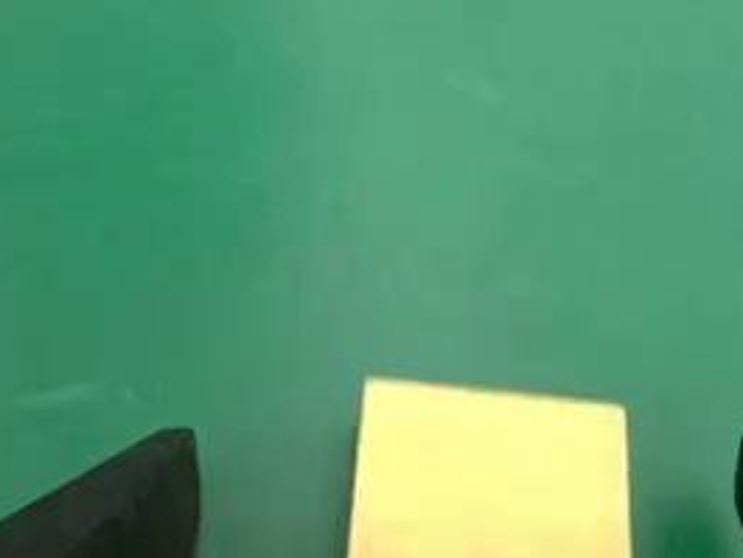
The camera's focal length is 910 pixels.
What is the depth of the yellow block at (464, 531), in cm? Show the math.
Actual size ~ 2.9 cm
Endpoints: (350, 520), (632, 548)
Apparent size = sqrt((632 - 350)**2 + (548 - 520)**2) = 283 px
Depth = focal length * actual size / apparent size = 910 * 2.9 / 283 = 9.3 cm
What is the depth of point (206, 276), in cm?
12.4
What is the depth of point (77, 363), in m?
0.12
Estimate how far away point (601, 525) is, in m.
0.10
